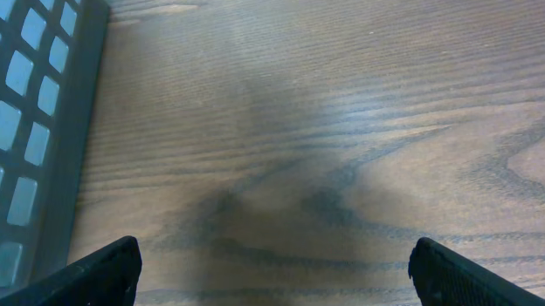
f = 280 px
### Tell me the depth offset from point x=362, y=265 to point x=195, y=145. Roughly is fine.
~5 centimetres

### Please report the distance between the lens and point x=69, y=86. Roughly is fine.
~21 centimetres

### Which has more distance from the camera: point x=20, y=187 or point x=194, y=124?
point x=194, y=124

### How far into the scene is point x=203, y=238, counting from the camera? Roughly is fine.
~19 centimetres

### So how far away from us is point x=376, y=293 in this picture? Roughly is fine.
~16 centimetres

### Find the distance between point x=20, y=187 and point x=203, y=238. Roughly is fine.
~11 centimetres

